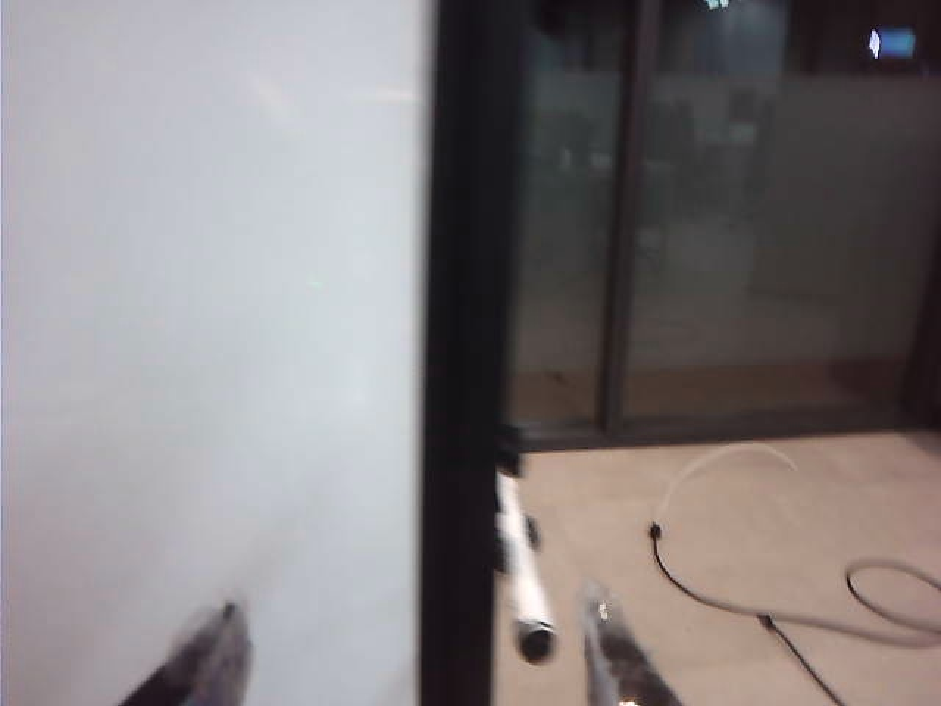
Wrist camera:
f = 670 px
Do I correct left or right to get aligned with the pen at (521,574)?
right
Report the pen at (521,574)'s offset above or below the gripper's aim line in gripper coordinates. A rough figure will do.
down 0.16 metres
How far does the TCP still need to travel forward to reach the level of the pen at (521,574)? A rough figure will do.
0.14 metres
